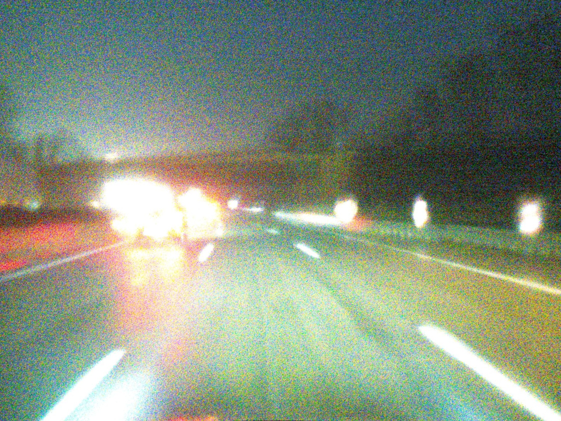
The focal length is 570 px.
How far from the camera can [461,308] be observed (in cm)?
904

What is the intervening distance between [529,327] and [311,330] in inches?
115

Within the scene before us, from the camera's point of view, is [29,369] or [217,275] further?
[217,275]

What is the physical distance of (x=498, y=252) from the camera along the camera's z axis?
20618mm

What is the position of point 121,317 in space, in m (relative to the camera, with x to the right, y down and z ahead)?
(-2.29, 1.47, 8.12)

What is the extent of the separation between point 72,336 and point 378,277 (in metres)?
7.78

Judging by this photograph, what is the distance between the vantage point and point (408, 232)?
97.8 ft

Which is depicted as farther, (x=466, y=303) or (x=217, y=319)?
(x=466, y=303)

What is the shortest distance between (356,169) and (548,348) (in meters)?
51.5

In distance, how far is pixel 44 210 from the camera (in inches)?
933

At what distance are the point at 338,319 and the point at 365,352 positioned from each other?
1898mm

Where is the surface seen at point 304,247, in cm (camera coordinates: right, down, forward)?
(98, 143, 2306)

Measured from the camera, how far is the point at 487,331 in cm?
741

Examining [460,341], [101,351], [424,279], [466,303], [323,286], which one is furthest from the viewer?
[424,279]

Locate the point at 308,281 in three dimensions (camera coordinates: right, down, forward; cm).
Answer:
(60, 146, 1228)

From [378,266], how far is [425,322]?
320 inches

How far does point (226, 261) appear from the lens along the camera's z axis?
16372mm

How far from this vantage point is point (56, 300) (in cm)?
948

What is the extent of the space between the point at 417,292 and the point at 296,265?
543cm

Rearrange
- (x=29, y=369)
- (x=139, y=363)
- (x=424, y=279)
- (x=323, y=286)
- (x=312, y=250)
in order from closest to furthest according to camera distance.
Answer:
(x=29, y=369) < (x=139, y=363) < (x=323, y=286) < (x=424, y=279) < (x=312, y=250)

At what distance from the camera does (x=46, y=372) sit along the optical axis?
527 cm

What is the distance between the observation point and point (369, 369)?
5.63 metres

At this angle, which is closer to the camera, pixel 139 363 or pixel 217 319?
pixel 139 363
